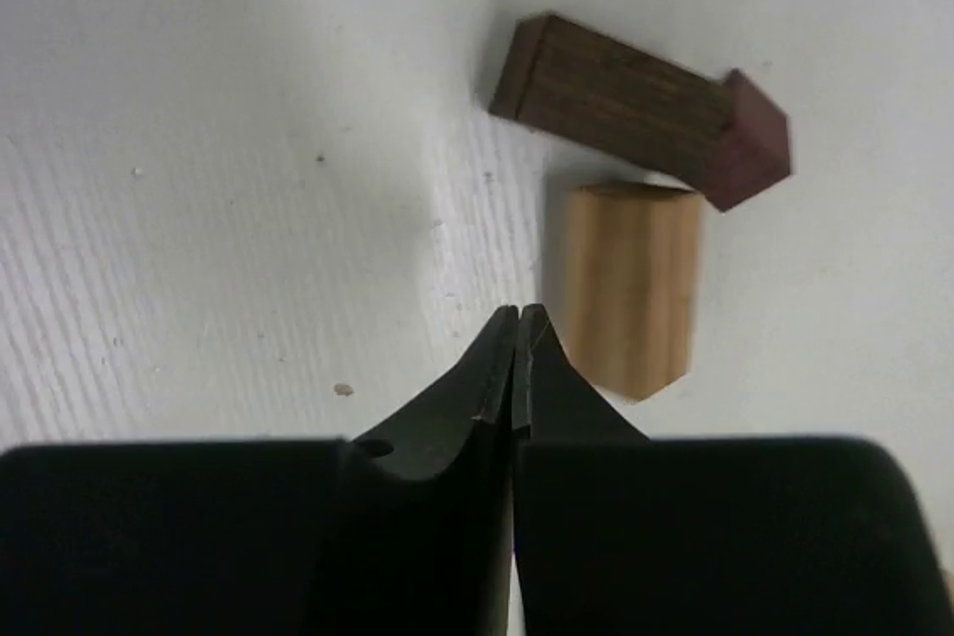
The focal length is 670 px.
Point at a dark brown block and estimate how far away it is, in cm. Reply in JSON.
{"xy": [573, 83], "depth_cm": 17.9}
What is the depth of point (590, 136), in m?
0.185
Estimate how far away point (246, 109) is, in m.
0.179
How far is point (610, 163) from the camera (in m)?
0.215
